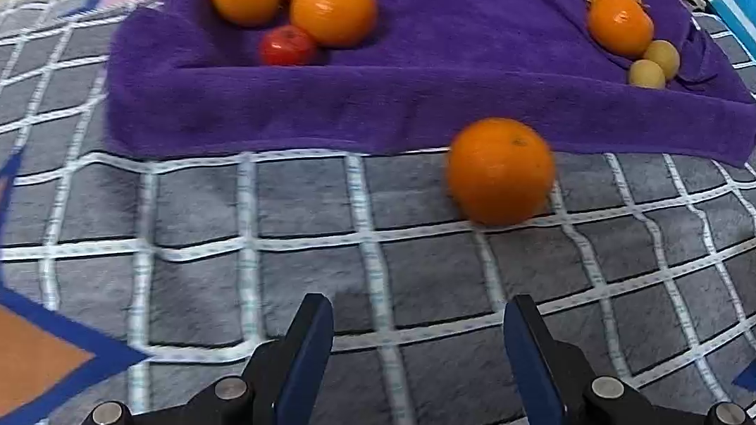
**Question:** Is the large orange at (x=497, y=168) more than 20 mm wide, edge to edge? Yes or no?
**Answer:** Yes

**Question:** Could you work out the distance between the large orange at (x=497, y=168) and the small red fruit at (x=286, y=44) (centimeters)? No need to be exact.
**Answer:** Roughly 11 cm.

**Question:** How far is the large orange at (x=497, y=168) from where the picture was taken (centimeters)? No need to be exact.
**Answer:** The large orange at (x=497, y=168) sits about 15 cm away.

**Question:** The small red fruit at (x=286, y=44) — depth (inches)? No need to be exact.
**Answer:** I'd estimate 7 in.

